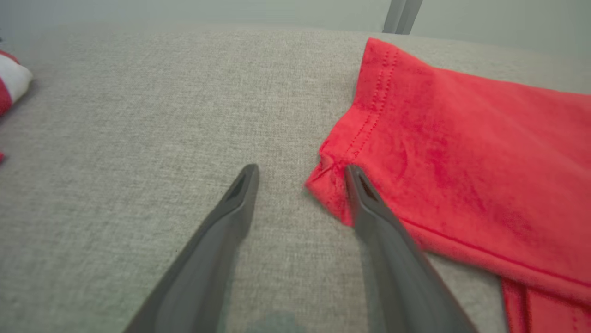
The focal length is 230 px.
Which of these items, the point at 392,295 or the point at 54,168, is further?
the point at 54,168

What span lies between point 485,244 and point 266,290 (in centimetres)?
7.9

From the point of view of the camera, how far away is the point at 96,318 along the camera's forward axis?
0.216 ft

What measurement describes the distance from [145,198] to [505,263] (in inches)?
5.39

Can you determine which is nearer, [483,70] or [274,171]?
[274,171]

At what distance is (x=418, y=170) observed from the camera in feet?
0.318

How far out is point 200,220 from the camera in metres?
0.086

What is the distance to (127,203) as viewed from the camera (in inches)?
3.49

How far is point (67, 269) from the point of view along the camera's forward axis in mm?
73

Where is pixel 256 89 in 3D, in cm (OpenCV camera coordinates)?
(-2.3, -4.3, 13.7)

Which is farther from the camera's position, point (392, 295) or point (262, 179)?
point (262, 179)

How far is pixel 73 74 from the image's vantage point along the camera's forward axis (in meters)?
0.144

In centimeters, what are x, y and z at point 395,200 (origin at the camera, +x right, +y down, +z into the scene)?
(4.1, 1.7, 9.1)

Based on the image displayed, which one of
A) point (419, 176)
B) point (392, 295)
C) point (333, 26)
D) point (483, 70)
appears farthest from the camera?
point (333, 26)

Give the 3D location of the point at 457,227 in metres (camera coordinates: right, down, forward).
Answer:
(0.061, 0.026, 0.083)

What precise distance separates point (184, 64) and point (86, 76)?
0.063 metres

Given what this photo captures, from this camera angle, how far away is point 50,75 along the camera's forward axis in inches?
5.63

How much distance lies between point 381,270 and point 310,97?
3.83 inches

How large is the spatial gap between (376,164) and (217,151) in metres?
0.074

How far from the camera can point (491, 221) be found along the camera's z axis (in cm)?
8.2

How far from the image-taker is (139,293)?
7.1 cm

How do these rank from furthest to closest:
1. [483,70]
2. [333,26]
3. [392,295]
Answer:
[333,26] → [483,70] → [392,295]

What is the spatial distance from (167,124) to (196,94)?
2.7cm
